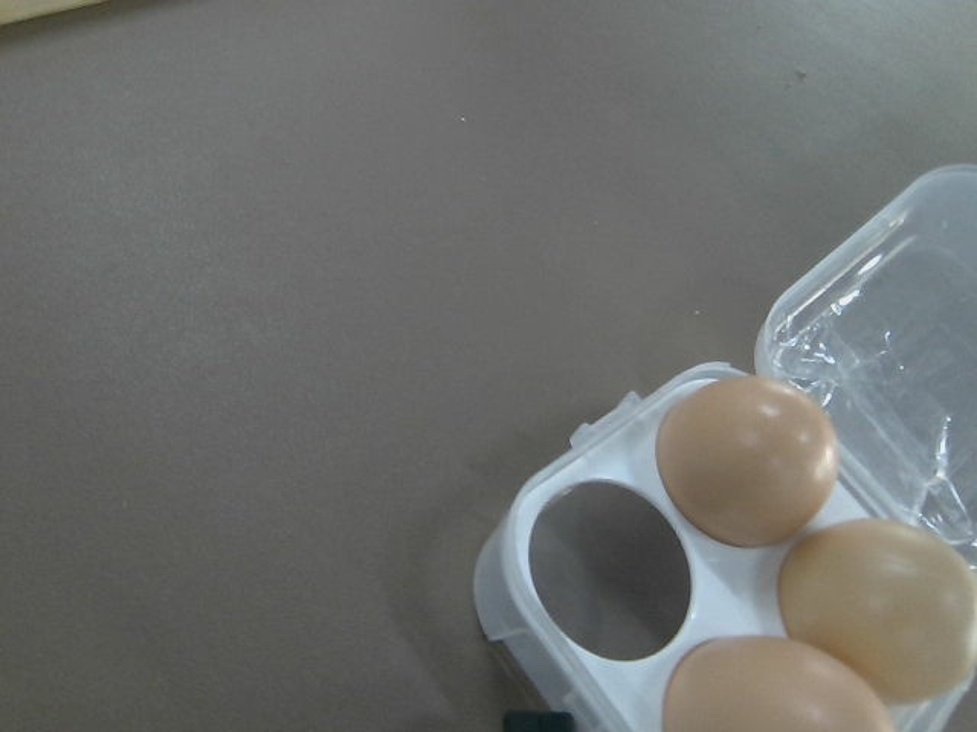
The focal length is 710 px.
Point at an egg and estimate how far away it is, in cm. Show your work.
Position in the image: (748, 446)
Edge pixels: (687, 396), (810, 519)
Apparent span = √((810 − 687)² + (519 − 396)²) = 174 px
True span ≈ 4.1 cm
Distance = focal length × true span ÷ apparent span = 710 × 4.1 ÷ 174 = 16.7 cm
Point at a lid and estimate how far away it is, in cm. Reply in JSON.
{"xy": [873, 331], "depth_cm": 28.5}
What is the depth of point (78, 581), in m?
0.159
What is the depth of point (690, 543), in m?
0.175
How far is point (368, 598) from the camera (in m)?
0.176
